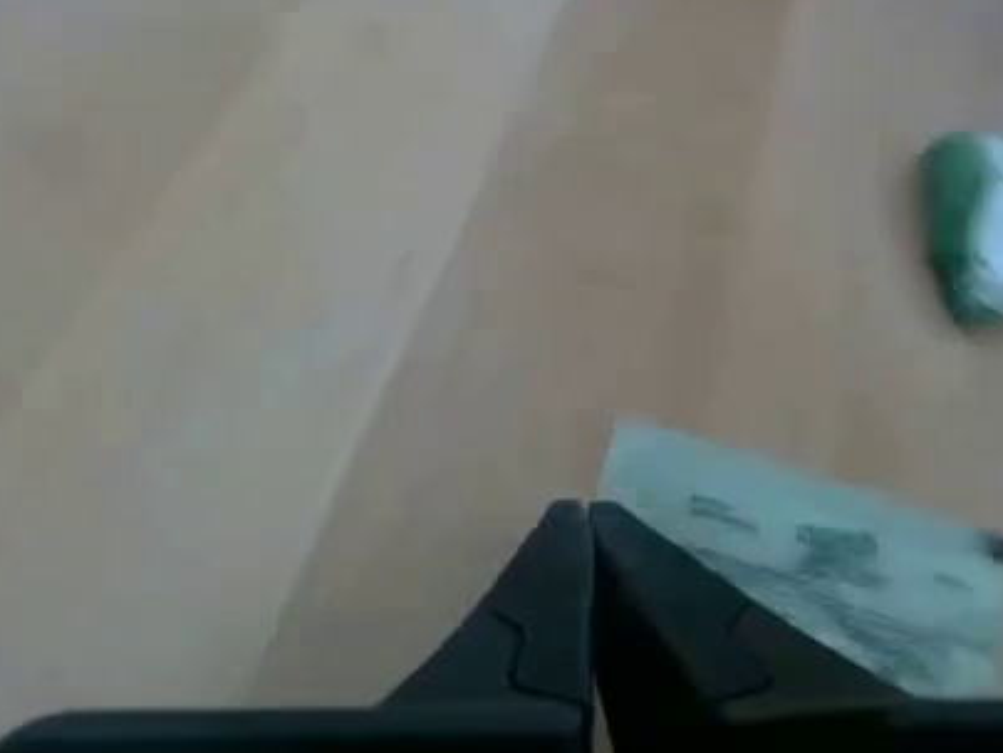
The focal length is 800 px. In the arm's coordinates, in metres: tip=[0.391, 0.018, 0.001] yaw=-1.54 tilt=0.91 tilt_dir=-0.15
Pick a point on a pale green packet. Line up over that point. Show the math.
Pale green packet: pixel (885, 578)
Going straight down, the gripper lands at: (572, 534)
Error right in the image ≈ 0.045 m
Error up in the image ≈ -0.005 m
Image right, in the arm's axes = (cos(yaw), sin(yaw)) = (cos(-1.54), sin(-1.54)) = (0.031, -1.000)
Image up, in the arm's axes = (-sin(yaw), cos(yaw)) = (1.000, 0.031)
Move = error right × image right + error up × image up = 0.045 × (0.031, -1.000) + (-0.005) × (1.000, 0.031) = (-0.004, -0.045) m
New position = tip + move = (0.391, 0.018) + (-0.004, -0.045) = (0.387, -0.027) m
Distance to move = √((-0.004)² + (-0.045)²) = 0.045 m
Already lined up (within 0.02 m)? 0.045 ≥ 0.02, so no
